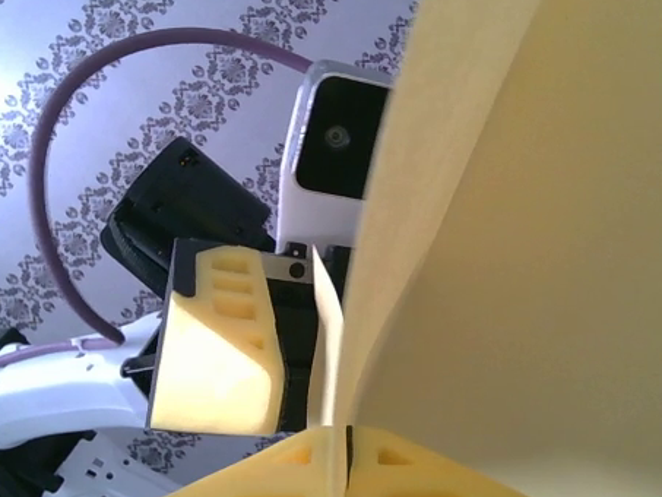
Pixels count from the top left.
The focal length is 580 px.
**In this image, which is closer: pixel (111, 111) or pixel (193, 388)?**
pixel (193, 388)

**In this image, which is closer: pixel (24, 389) or pixel (18, 84)?**
pixel (24, 389)

**In this image, which is closer: pixel (66, 385) or pixel (253, 75)?**
pixel (66, 385)

**Need depth of pixel (151, 455) from the camera. (Unit: centimeters) Number only.**
74.5

**How distant is pixel (24, 389) from pixel (151, 455) in centimeters? Number only.**
40.7

